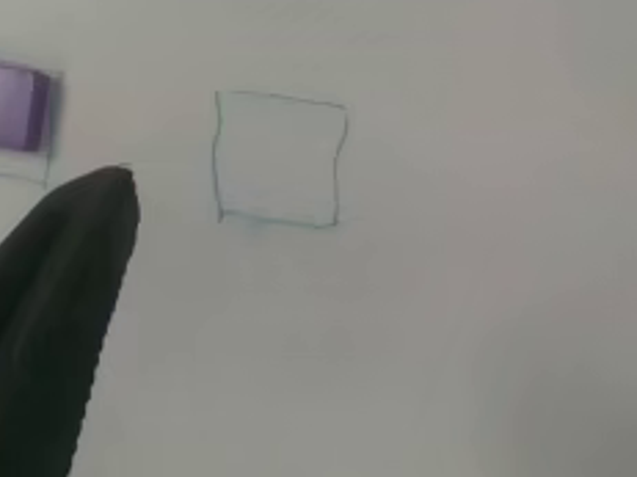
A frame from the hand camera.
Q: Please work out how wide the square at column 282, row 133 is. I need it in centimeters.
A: 4.7 cm.
